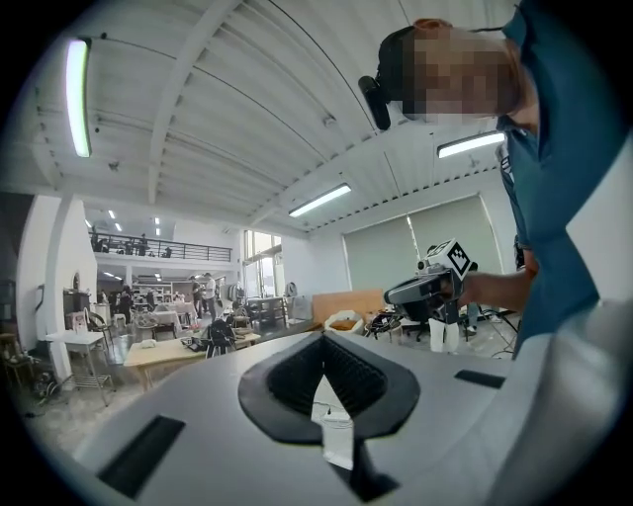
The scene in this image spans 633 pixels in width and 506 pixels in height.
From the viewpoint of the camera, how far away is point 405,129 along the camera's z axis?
1.276m

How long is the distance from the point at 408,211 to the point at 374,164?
5.247 feet

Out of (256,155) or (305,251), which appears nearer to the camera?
(256,155)

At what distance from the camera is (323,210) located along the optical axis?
332.7 centimetres

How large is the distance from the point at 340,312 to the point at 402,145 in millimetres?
3569

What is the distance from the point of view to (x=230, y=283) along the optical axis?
17.686ft

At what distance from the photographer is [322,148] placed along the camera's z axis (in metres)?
1.636

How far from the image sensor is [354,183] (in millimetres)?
2447

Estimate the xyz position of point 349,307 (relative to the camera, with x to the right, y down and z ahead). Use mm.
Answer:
(823, 1348, 3560)

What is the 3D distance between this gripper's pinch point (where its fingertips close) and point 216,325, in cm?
178.5

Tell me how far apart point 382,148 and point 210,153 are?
2120 millimetres

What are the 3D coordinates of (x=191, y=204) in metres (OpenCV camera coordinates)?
(-2.194, -0.881, 2.082)

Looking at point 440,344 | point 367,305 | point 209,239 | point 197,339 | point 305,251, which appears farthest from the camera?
point 209,239

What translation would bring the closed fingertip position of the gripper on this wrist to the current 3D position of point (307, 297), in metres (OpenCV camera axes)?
(-0.291, 1.234, 4.147)

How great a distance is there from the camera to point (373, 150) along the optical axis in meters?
1.598

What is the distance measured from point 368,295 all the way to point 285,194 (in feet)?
9.394

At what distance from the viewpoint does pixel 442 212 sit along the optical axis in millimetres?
2616

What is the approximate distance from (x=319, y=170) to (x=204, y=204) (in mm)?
2144

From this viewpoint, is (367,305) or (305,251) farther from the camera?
(305,251)

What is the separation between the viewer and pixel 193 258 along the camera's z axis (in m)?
4.709

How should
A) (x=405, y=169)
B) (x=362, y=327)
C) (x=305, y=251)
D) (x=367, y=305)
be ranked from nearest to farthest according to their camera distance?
(x=405, y=169) < (x=362, y=327) < (x=367, y=305) < (x=305, y=251)

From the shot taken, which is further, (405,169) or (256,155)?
(405,169)

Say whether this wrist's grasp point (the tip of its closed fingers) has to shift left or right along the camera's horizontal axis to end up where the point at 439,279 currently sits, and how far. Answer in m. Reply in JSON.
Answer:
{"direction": "right", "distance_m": 0.223}

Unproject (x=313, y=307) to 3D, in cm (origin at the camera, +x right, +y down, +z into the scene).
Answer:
(-10.7, 154.8, 413.7)

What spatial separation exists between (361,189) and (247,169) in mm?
1996

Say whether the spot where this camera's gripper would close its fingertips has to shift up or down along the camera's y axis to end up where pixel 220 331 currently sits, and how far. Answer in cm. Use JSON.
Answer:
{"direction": "down", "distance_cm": 74.9}

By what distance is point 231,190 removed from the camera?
6.974 ft
